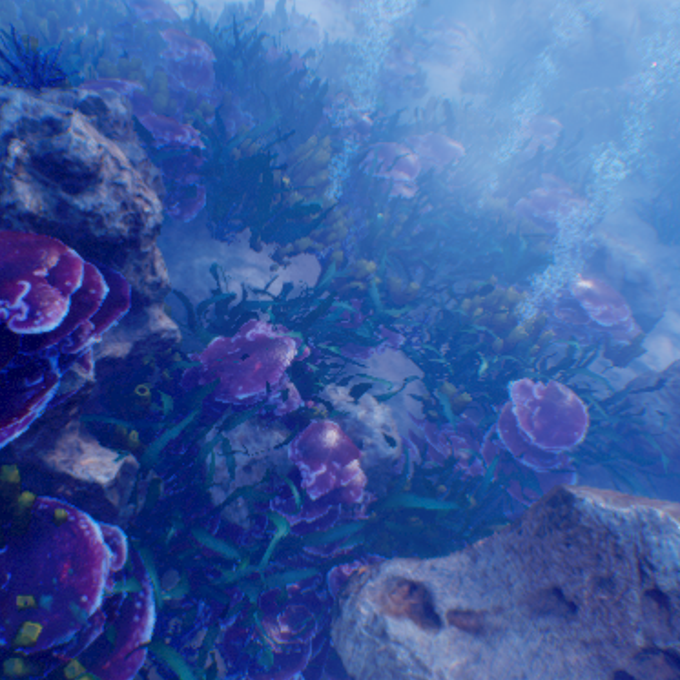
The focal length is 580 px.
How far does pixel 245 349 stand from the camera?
229 inches

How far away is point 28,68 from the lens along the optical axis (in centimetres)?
476

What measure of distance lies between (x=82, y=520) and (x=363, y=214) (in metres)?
6.33

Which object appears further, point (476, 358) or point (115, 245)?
point (476, 358)

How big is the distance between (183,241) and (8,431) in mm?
4159

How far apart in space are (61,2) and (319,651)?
1172cm

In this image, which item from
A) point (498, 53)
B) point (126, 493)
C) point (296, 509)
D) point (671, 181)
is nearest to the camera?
point (126, 493)

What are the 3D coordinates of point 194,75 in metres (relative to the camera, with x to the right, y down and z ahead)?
(-2.07, -3.67, 8.10)

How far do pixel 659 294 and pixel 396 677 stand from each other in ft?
27.2

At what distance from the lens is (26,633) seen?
3437mm

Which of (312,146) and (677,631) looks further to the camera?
(312,146)

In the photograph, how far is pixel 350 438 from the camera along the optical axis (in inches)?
247

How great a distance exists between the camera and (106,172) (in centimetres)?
434

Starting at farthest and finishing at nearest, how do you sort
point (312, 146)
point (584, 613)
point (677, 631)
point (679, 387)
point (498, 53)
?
point (498, 53)
point (312, 146)
point (679, 387)
point (584, 613)
point (677, 631)

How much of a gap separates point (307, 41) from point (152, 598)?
15.1m

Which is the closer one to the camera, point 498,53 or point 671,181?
point 671,181

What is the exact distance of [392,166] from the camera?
31.9 feet

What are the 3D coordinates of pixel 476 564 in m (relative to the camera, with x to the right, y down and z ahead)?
(1.11, 1.88, 4.96)

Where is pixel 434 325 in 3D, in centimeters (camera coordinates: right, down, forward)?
(125, -19, 824)

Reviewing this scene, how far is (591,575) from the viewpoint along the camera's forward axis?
4473mm

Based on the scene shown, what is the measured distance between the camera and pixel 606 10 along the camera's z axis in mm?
14583

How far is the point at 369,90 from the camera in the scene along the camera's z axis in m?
13.3

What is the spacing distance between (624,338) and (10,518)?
874 cm
